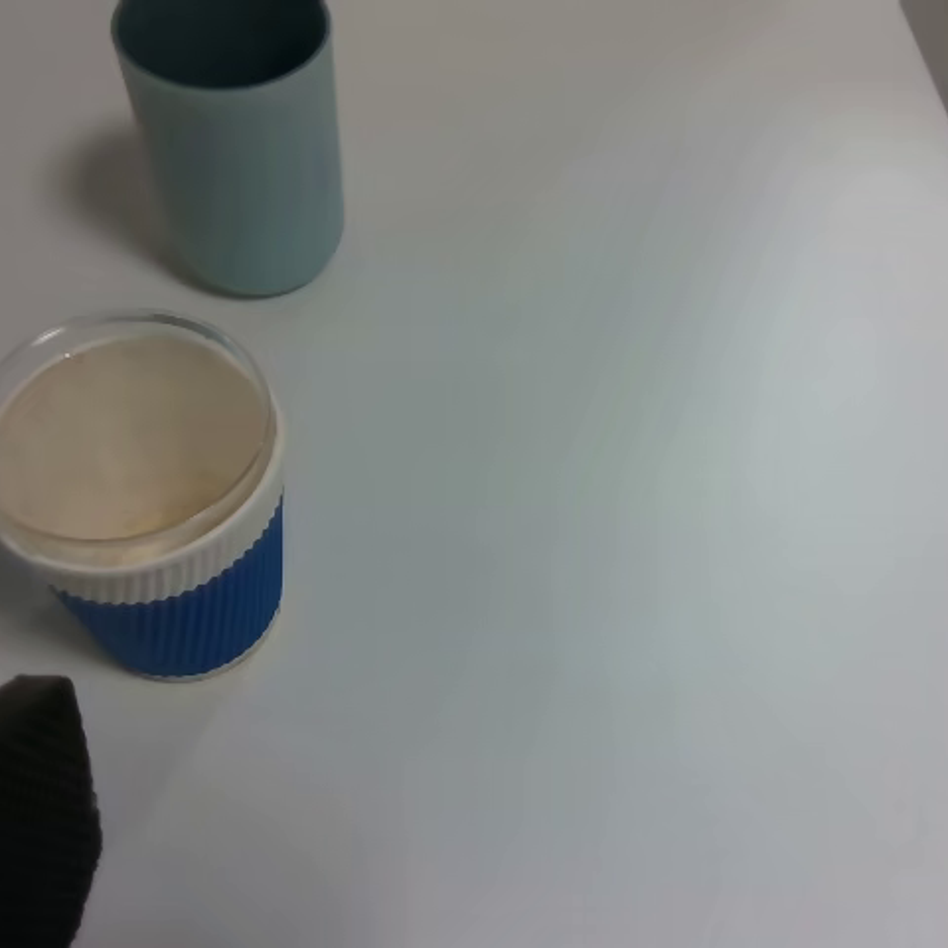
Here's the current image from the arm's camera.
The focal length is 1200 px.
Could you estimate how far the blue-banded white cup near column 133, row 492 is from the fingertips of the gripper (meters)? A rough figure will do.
0.25m
